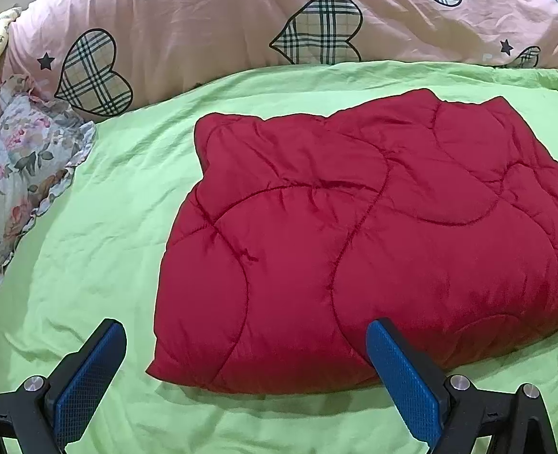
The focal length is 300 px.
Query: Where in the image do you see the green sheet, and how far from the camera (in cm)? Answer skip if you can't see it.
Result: (x=107, y=206), 41.8 cm
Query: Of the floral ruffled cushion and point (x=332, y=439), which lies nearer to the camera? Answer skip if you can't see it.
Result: point (x=332, y=439)
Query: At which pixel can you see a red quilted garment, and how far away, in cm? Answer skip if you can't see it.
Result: (x=375, y=238), 20.5 cm
